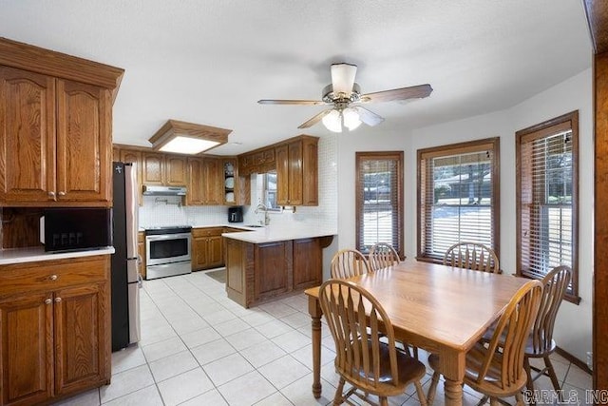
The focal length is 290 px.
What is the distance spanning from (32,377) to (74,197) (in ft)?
3.74

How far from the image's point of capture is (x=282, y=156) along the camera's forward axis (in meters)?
4.63

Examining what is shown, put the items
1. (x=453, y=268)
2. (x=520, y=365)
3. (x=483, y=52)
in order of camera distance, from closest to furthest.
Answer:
(x=520, y=365) < (x=483, y=52) < (x=453, y=268)

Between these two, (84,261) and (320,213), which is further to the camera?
(320,213)

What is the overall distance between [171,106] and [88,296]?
186 cm

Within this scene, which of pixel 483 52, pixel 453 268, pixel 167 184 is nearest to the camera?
pixel 483 52

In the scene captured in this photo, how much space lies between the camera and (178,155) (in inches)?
206

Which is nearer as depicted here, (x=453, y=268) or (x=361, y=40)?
(x=361, y=40)

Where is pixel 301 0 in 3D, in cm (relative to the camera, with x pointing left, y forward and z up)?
(1, 139, 98)

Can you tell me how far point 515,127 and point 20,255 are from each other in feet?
14.4

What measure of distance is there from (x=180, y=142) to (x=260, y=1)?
2.89 meters

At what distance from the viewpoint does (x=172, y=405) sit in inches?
73.1

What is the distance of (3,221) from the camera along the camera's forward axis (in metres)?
2.12

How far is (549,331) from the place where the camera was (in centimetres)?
177

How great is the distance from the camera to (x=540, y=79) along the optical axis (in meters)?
2.37

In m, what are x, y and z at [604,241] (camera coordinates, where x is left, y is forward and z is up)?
(-1.06, 1.01, -0.13)

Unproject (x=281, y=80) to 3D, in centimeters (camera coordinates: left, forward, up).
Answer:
(18, 227, 97)

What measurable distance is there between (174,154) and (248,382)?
4.26 m

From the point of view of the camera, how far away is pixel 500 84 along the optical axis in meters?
2.45

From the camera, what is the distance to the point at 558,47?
1.86 metres

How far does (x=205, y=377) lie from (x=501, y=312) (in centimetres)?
203

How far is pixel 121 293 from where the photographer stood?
8.43 ft
